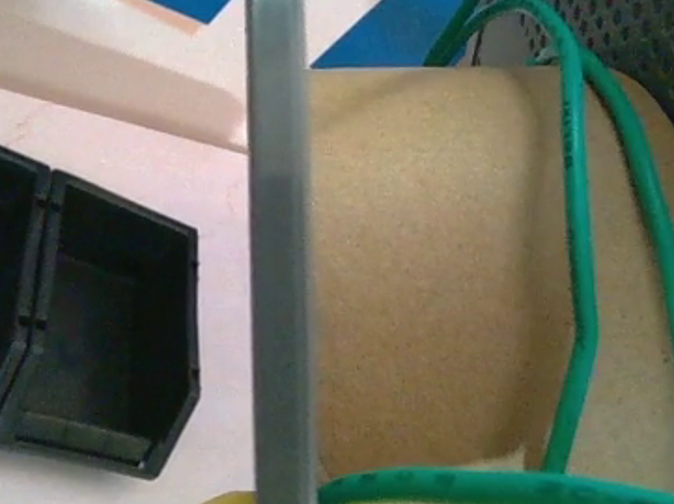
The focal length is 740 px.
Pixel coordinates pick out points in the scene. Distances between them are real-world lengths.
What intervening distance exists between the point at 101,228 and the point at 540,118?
0.458 meters

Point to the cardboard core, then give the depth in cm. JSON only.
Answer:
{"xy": [422, 286], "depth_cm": 10.3}

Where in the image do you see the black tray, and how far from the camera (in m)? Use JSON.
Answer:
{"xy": [107, 379], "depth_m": 0.518}

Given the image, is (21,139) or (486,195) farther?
(21,139)

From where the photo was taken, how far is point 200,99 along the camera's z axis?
0.700 meters

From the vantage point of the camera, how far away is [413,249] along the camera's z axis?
103 mm

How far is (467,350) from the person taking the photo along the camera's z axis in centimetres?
10.3

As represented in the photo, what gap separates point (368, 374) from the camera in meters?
0.099

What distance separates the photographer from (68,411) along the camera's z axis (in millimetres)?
483

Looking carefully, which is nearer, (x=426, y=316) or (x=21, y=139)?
(x=426, y=316)

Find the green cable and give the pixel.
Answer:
[585, 286]

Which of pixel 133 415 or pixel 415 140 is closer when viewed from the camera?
pixel 415 140

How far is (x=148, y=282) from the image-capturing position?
560mm

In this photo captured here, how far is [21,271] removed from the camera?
0.427 m

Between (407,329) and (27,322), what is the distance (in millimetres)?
365

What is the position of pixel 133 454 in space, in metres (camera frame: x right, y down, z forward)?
(-0.133, 0.133, 0.469)

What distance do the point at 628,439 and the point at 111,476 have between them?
44.8 cm

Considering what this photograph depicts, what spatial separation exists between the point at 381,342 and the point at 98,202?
44.3cm

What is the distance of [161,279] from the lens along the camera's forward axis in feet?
1.801

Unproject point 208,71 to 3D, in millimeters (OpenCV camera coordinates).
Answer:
(-119, -165, 668)
